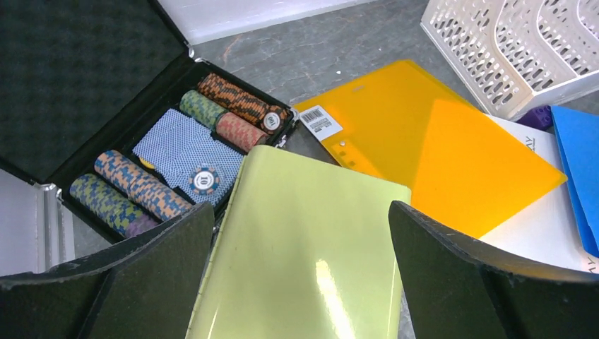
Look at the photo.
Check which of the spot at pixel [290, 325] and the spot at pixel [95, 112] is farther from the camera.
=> spot at pixel [95, 112]
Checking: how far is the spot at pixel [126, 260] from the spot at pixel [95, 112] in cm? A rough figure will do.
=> 45
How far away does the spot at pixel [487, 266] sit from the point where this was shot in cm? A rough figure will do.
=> 7
